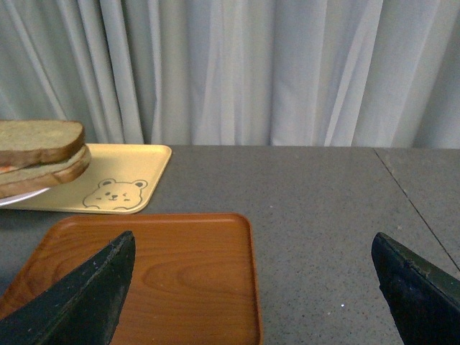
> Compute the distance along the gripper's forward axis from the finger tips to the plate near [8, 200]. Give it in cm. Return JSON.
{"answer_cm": 23.6}
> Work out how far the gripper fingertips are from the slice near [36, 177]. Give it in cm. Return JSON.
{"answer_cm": 38.8}
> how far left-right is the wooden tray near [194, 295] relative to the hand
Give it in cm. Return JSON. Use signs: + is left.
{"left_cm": 5.2}
